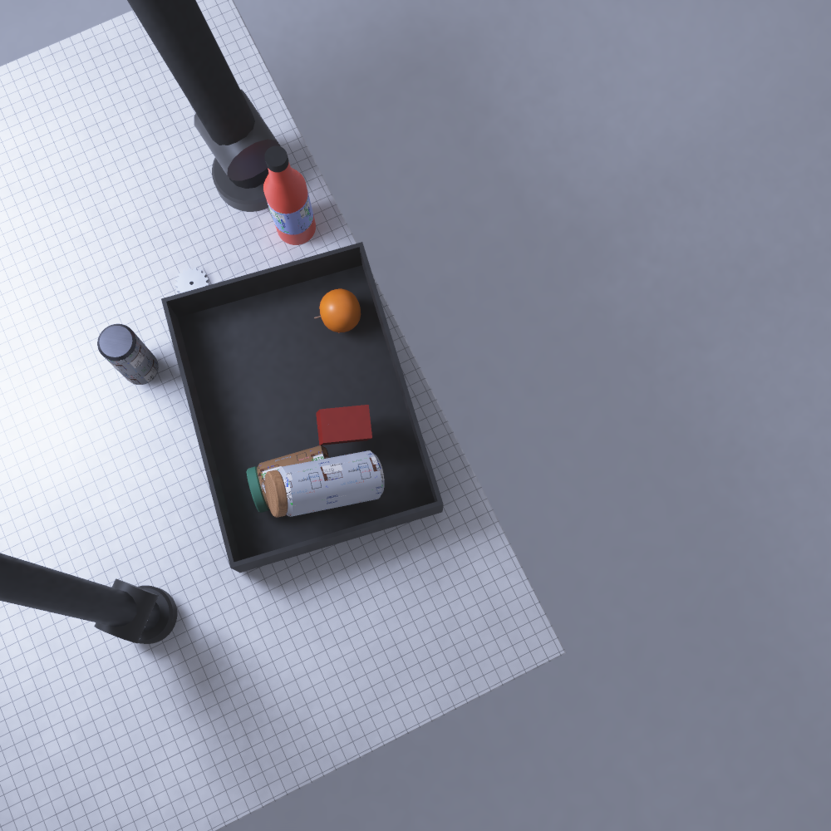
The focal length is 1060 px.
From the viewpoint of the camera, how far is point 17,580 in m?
1.072

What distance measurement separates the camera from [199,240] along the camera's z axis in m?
1.624

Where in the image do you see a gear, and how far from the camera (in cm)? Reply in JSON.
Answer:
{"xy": [189, 279], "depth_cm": 160.0}

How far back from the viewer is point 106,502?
1532 mm

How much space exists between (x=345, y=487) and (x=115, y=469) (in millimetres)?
369

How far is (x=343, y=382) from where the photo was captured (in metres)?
1.567

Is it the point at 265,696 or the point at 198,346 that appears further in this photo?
the point at 198,346

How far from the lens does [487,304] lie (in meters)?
2.408

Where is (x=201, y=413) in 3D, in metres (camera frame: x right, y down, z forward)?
(-0.311, -0.003, 1.546)

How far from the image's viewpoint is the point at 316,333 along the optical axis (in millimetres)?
1585

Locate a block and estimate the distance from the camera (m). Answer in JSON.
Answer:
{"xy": [344, 425], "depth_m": 1.450}

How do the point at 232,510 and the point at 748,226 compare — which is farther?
the point at 748,226

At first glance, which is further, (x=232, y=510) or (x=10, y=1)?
(x=10, y=1)

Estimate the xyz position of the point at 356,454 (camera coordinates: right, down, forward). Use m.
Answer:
(-0.079, 0.052, 1.439)

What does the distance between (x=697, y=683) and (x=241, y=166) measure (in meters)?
1.423

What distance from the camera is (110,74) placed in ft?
5.545

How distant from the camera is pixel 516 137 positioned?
8.210 ft

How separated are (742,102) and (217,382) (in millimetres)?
1587
